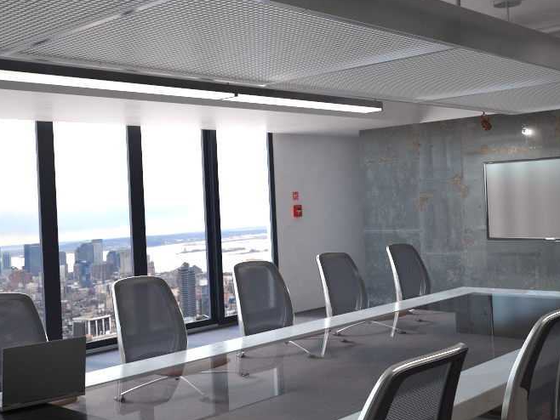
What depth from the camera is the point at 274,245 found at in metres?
10.5

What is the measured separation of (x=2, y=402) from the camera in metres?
3.25

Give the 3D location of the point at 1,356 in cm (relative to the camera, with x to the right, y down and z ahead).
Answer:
(-146, 77, 399)

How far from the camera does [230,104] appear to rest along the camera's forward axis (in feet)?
24.4

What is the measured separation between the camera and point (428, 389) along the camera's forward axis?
7.43ft

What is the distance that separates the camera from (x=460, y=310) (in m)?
5.42

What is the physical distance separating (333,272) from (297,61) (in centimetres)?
244

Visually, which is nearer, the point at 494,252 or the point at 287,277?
the point at 494,252

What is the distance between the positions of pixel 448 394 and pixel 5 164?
21.4 ft

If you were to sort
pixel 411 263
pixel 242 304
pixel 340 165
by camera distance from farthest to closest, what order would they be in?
pixel 340 165 > pixel 411 263 > pixel 242 304

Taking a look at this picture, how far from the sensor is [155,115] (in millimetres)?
7773

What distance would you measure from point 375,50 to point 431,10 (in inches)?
15.3

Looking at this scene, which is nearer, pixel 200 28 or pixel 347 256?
pixel 200 28

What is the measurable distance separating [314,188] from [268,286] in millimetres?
5730

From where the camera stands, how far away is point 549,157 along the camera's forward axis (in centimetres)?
855

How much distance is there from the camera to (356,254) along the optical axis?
1184cm

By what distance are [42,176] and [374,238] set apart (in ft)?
15.0

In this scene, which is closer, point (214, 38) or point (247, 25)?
point (247, 25)

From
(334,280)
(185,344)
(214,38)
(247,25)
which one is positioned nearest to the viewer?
(247,25)

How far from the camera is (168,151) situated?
9.33 metres

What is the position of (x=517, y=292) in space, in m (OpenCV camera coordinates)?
(1.96, 0.68, 6.18)

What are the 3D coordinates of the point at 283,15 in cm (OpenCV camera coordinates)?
(2, -75, 292)

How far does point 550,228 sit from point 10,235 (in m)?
5.91
